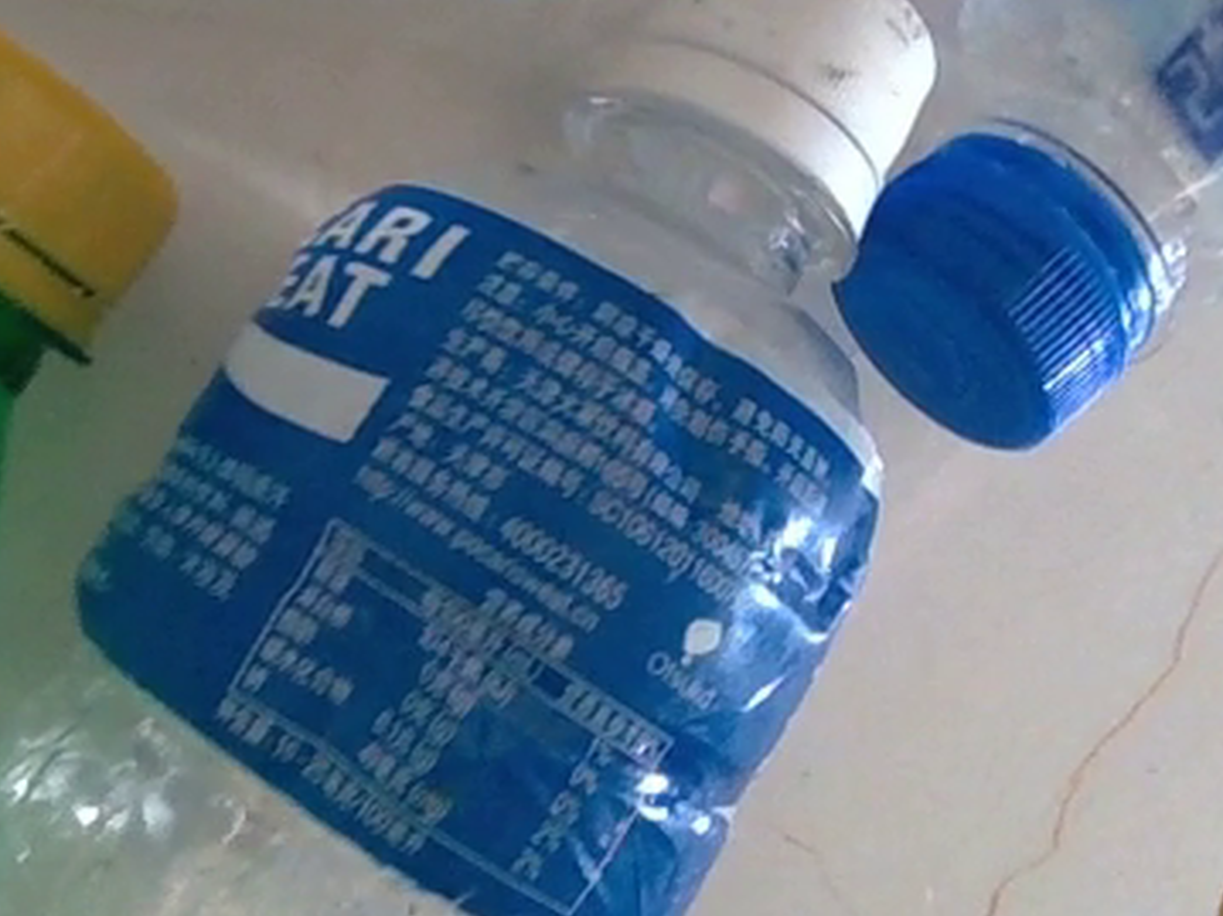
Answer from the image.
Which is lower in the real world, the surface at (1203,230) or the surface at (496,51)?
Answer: The surface at (496,51)
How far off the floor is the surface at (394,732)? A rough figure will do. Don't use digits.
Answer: Fifty-nine millimetres
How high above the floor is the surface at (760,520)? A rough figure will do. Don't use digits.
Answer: Sixty millimetres
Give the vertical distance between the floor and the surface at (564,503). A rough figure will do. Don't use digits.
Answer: Sixty millimetres
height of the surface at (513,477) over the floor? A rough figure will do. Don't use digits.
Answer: Fifty-nine millimetres
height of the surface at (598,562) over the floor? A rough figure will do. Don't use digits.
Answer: Sixty-one millimetres
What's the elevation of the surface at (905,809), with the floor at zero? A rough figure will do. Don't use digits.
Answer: Zero millimetres
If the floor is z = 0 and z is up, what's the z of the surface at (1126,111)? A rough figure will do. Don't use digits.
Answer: Thirty-four millimetres
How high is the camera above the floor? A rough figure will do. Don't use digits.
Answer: One hundred fifty-seven millimetres
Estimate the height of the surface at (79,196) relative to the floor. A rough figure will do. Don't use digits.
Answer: Forty millimetres
